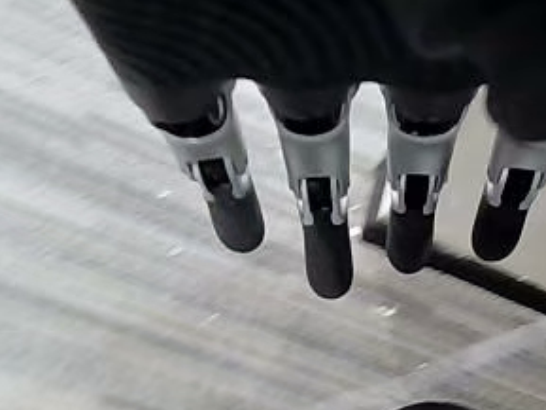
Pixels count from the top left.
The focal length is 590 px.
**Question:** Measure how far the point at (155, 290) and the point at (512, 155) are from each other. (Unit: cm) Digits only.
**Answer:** 58.7

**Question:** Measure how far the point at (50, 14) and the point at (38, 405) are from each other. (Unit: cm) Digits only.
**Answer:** 47.7

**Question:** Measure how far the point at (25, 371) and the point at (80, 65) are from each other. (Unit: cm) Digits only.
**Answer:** 37.7

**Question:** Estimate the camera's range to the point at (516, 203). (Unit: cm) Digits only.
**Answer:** 16.8

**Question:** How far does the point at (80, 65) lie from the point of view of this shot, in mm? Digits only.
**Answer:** 810

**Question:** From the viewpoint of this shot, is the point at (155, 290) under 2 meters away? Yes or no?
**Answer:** Yes.

